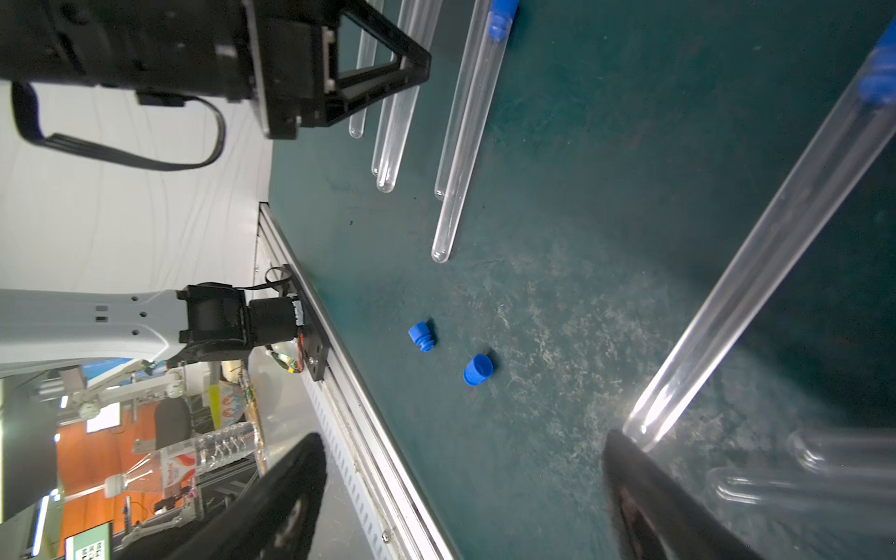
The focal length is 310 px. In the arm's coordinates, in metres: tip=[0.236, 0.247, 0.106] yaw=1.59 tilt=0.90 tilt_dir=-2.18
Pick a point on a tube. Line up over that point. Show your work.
Tube: pixel (813, 203)
Where the gripper would land: (595, 380)
Error right in the image ≈ 0.076 m
Error up in the image ≈ 0.074 m
Image right, in the arm's axes = (cos(yaw), sin(yaw)) = (cos(1.59), sin(1.59)) = (-0.019, 1.000)
Image up, in the arm's axes = (-sin(yaw), cos(yaw)) = (-1.000, -0.019)
Move = error right × image right + error up × image up = 0.076 × (-0.019, 1.000) + 0.074 × (-1.000, -0.019) = (-0.075, 0.075) m
Goal = tip + move = (0.236, 0.247) + (-0.075, 0.075) = (0.161, 0.322) m
Length of the move = √((-0.075)² + 0.075²) = 0.106 m
Lined up to begin with (within 0.02 m)? 0.106 ≥ 0.02, so no
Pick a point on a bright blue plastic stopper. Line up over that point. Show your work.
Bright blue plastic stopper: pixel (499, 24)
Where the gripper would land: (595, 380)
Error right in the image ≈ -0.053 m
Error up in the image ≈ 0.196 m
Image right, in the arm's axes = (cos(yaw), sin(yaw)) = (cos(1.59), sin(1.59)) = (-0.019, 1.000)
Image up, in the arm's axes = (-sin(yaw), cos(yaw)) = (-1.000, -0.019)
Move = error right × image right + error up × image up = -0.053 × (-0.019, 1.000) + 0.196 × (-1.000, -0.019) = (-0.195, -0.057) m
Goal = tip + move = (0.236, 0.247) + (-0.195, -0.057) = (0.041, 0.190) m
Length of the move = √((-0.195)² + (-0.057)²) = 0.203 m
Lined up to begin with (within 0.02 m)? 0.203 ≥ 0.02, so no
